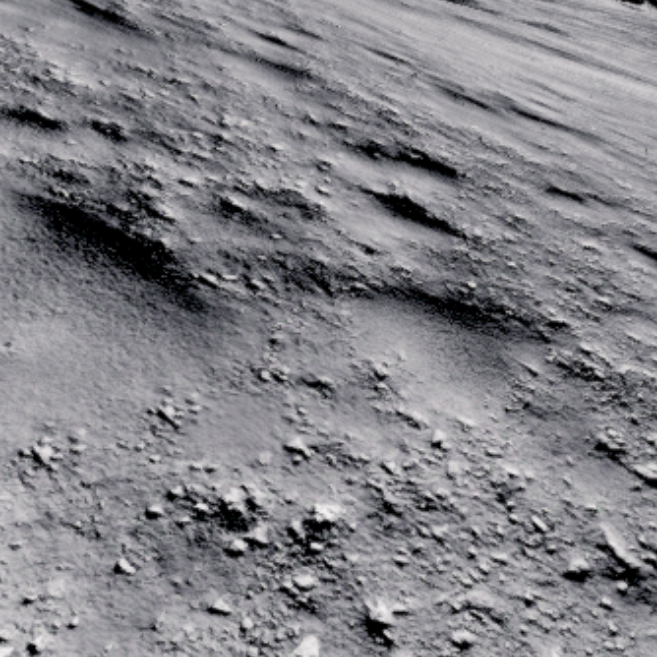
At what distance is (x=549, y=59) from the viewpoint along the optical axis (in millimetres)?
38979

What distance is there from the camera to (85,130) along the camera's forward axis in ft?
12.8

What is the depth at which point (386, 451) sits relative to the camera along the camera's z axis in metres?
2.38

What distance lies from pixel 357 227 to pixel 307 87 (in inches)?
109

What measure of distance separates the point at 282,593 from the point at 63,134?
118 inches

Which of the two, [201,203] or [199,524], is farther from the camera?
[201,203]

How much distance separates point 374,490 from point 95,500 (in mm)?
833

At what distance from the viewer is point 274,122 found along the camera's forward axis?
16.0ft

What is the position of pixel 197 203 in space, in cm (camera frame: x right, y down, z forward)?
(-68, -70, 353)

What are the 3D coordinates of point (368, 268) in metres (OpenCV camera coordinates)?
(0.23, -0.34, 3.42)

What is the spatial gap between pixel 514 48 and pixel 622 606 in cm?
4426

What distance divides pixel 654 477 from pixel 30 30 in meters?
5.36

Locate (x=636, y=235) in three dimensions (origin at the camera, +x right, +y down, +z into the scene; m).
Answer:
(2.62, -0.79, 4.94)

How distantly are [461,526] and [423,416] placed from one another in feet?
1.66

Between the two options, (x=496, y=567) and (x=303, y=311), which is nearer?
(x=496, y=567)

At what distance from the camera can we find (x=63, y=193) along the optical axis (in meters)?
3.28

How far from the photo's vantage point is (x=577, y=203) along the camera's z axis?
5.22 metres

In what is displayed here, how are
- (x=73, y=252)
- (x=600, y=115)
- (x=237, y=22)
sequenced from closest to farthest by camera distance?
(x=73, y=252) → (x=237, y=22) → (x=600, y=115)

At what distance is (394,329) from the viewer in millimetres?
3014

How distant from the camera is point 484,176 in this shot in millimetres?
5167

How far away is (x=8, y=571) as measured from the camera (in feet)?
5.95

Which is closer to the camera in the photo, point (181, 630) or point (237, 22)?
point (181, 630)

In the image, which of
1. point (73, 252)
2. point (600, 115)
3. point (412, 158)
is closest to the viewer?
point (73, 252)
